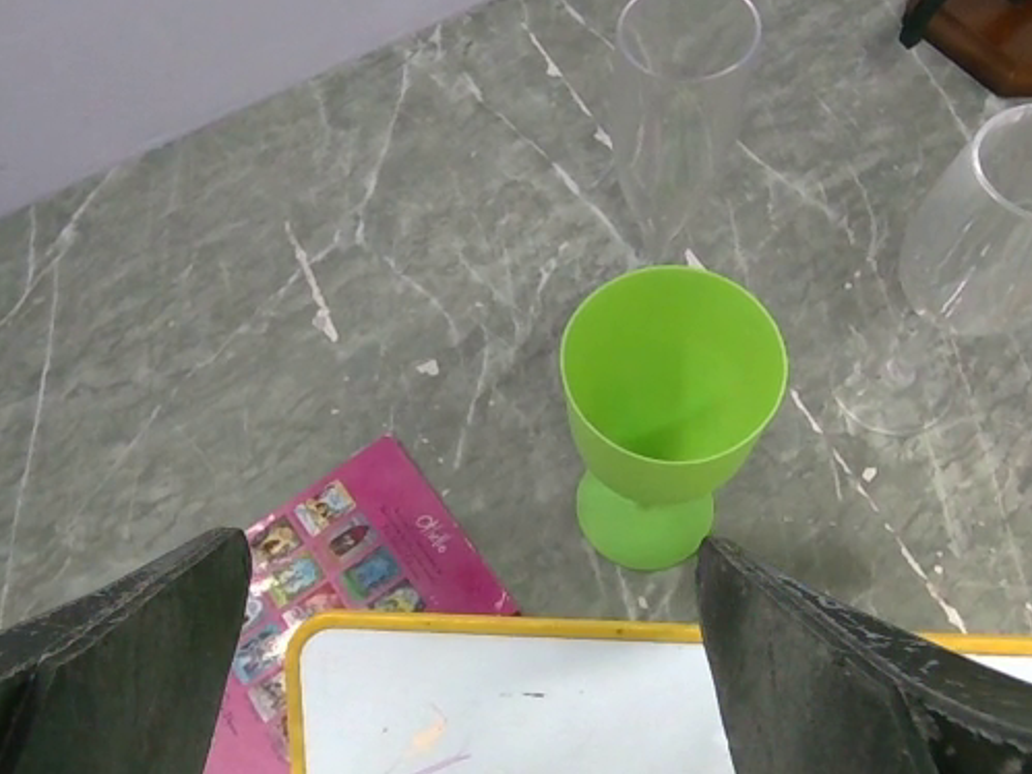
Q: To close the gap between the pink booklet and the green cup by moving only the green cup, which way should the arm slide it in the image, left or right?
A: left
Q: Which side edge, right or left, would the green cup leave the frame through if it took the longest horizontal path out?
A: left
Q: Which of the green cup or the pink booklet has the larger y coordinate if y increases upward in the image?
A: the green cup
